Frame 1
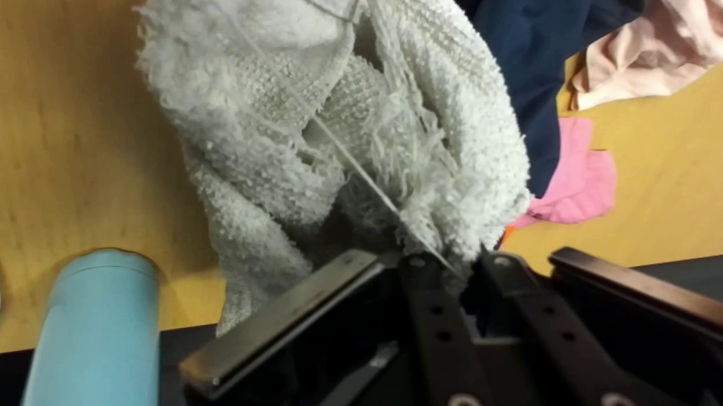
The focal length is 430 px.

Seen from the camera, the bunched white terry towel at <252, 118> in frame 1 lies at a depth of 13.4 cm.
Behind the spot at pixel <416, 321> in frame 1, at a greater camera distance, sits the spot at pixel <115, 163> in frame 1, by 18.7 cm.
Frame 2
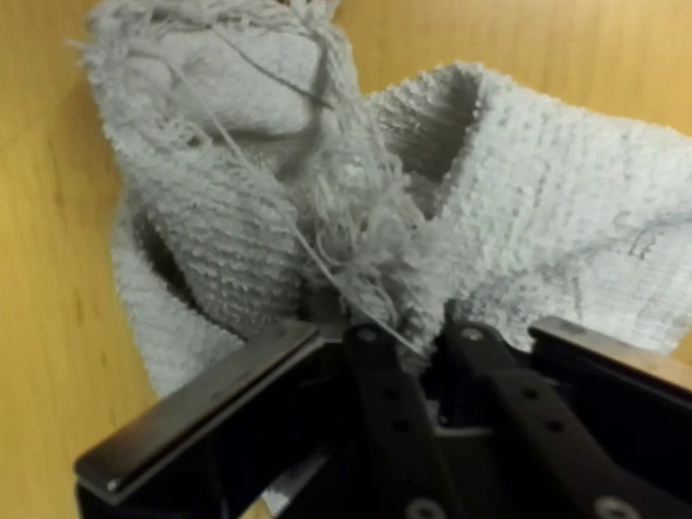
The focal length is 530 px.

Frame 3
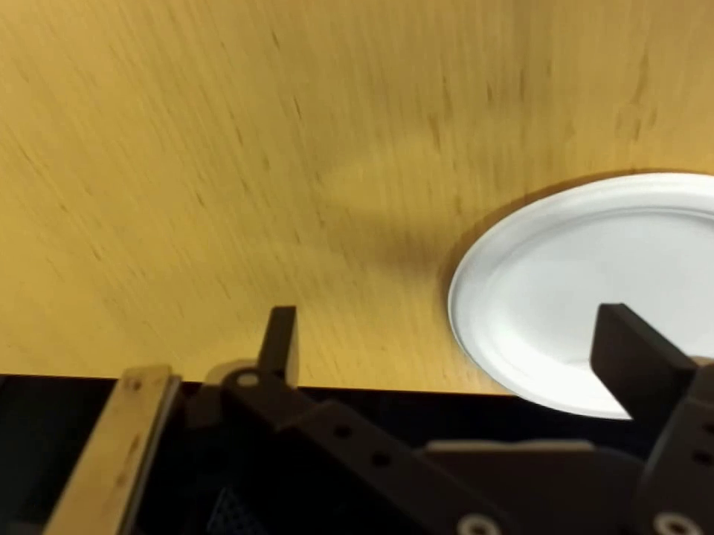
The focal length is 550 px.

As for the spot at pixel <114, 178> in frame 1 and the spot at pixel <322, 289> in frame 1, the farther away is the spot at pixel <114, 178> in frame 1.
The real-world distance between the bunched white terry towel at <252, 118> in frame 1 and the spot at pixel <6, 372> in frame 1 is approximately 36.7 cm.
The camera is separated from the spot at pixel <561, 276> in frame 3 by 27.6 cm.
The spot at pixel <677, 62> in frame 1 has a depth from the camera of 34.1 cm.
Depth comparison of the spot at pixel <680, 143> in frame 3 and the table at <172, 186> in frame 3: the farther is the table at <172, 186> in frame 3.
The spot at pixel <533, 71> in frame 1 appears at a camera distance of 29.9 cm.
